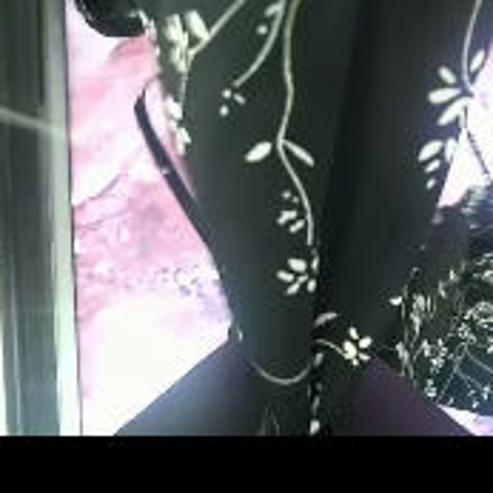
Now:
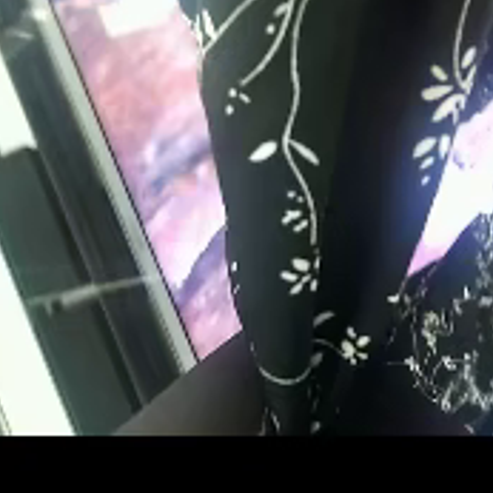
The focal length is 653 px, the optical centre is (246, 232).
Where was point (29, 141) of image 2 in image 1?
out of view
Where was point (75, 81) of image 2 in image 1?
out of view
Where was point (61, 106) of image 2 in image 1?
out of view
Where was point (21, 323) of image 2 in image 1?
out of view
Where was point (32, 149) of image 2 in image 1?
out of view
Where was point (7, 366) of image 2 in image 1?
out of view
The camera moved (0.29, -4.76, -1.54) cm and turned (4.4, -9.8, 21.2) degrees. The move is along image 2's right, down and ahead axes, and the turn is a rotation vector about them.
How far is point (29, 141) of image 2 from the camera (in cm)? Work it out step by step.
Match in image 1: out of view, so can't triangulate
Estimated depth ≈ 40.7 cm
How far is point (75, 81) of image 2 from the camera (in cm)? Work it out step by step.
Match in image 1: out of view, so can't triangulate
Estimated depth ≈ 40.4 cm
